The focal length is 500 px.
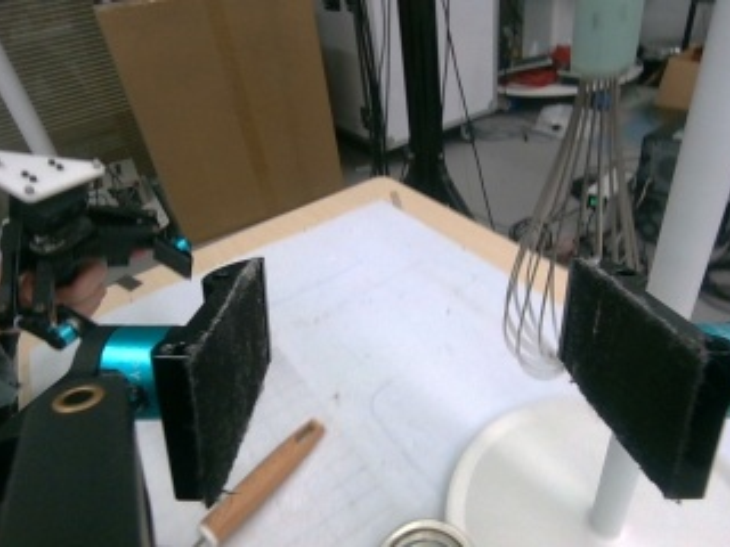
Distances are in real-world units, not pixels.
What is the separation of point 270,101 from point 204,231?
59.3 centimetres

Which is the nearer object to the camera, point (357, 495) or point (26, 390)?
point (357, 495)

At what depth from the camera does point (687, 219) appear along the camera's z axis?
0.615ft

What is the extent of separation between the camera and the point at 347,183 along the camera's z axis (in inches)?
91.51

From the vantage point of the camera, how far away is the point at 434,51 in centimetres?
142.8

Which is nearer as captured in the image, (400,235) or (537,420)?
(537,420)

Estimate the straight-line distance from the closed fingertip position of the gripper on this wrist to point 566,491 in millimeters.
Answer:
305

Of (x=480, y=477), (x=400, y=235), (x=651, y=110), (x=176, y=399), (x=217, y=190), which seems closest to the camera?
(x=176, y=399)

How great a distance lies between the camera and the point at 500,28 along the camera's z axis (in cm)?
280.7

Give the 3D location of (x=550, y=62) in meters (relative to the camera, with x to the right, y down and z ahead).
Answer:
(1.021, -1.160, 2.709)

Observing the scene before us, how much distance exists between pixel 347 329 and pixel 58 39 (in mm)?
2273

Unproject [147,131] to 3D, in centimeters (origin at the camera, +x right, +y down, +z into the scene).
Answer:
(-79.3, -51.9, 179.8)

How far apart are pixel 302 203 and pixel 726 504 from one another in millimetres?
2008

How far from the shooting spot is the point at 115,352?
75mm

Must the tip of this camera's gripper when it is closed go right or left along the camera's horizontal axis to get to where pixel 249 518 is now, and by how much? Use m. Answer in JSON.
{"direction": "left", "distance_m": 0.096}

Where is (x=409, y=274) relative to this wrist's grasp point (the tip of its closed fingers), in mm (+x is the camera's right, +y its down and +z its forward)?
(44, -5, 485)

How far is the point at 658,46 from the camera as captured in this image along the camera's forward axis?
2.87 m

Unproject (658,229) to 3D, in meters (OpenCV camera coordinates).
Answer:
(0.949, -0.144, 1.597)

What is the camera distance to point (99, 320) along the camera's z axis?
0.61 m

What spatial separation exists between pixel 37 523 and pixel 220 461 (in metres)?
0.03

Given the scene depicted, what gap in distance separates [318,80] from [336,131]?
0.64 meters

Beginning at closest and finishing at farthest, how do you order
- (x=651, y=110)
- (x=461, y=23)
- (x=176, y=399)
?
(x=176, y=399) < (x=461, y=23) < (x=651, y=110)

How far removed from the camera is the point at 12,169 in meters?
0.35

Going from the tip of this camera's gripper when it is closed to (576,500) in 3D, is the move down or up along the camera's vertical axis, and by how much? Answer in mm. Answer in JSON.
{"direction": "down", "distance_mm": 149}

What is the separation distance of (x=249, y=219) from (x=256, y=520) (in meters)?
1.85

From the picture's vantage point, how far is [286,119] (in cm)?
199.4

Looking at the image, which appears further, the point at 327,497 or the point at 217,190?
the point at 217,190
